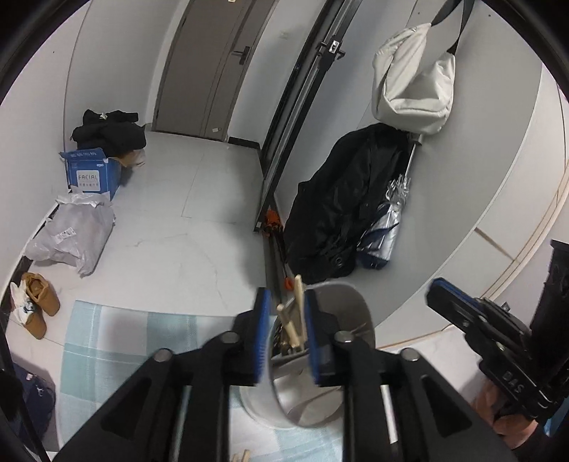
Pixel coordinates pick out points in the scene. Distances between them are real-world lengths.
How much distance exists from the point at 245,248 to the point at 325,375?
3.362ft

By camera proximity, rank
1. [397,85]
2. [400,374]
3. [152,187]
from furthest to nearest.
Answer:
[152,187] > [397,85] > [400,374]

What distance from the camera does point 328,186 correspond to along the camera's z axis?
1.781 feet

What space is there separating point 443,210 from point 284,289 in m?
0.71

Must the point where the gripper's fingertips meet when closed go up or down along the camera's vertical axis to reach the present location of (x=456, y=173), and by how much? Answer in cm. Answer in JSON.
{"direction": "up", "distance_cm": 17.4}

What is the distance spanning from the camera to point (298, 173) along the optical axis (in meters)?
1.06

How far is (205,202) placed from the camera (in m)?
1.24

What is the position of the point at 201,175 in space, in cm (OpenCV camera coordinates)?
(-59.8, -49.3, 146.5)

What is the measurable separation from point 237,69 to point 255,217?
1.64m

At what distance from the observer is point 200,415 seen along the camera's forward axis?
4.1cm

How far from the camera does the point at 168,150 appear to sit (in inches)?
62.59

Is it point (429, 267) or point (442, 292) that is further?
point (429, 267)

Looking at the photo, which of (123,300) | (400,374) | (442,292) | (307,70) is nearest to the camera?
(400,374)

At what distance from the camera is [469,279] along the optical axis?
36.8 cm

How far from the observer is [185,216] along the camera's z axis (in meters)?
1.08

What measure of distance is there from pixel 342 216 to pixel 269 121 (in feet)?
6.78

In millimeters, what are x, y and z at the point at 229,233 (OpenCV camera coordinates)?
(-277, -49, 1110)

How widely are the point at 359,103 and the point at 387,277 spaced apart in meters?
0.60

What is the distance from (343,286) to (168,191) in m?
1.30

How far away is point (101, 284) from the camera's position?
2.008 feet

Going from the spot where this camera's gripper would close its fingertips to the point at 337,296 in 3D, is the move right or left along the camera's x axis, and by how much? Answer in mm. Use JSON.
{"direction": "right", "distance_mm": 47}

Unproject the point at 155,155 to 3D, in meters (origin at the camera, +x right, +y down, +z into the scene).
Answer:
(-1.045, -0.714, 1.461)

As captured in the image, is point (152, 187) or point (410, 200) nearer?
point (410, 200)

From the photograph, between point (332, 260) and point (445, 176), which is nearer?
point (445, 176)

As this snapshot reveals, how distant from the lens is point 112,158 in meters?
0.80

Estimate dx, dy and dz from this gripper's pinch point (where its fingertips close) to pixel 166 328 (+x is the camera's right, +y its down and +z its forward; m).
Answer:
(-0.160, 0.082, 0.122)

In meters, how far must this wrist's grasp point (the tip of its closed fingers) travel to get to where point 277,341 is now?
0.04
